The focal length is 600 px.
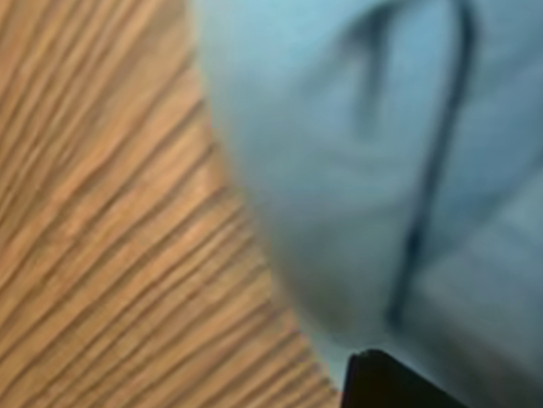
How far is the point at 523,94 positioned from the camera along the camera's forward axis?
13.3cm

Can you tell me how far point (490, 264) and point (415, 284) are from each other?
0.67 inches

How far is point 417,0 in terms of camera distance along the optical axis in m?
0.131

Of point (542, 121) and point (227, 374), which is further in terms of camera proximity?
point (227, 374)

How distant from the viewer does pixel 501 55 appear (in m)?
0.131

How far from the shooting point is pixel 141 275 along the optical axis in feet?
0.575

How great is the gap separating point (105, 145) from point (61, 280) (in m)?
0.051

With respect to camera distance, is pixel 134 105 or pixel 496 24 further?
pixel 134 105

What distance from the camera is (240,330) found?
17.2 cm

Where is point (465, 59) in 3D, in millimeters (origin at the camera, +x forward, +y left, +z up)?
(133, -40, 31)

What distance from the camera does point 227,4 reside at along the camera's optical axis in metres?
0.140

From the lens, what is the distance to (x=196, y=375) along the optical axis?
0.182m

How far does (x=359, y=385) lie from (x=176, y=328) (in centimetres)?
9.2

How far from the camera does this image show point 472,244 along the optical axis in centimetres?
14.6

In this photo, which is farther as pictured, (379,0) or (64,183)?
(64,183)

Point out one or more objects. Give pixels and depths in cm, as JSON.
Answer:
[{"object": "light-blue T-shirt", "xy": [483, 110], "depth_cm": 13.6}]

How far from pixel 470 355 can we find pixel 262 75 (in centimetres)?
8.3

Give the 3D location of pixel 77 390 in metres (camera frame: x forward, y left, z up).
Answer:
(0.199, 0.066, -0.064)
